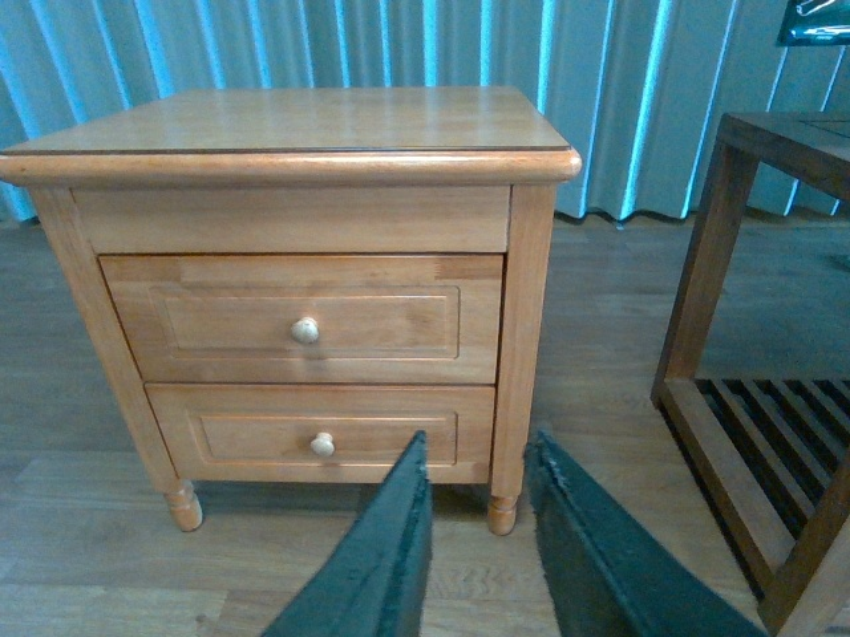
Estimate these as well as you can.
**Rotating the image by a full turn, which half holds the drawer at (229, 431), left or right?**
Left

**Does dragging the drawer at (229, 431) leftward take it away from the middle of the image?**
Yes

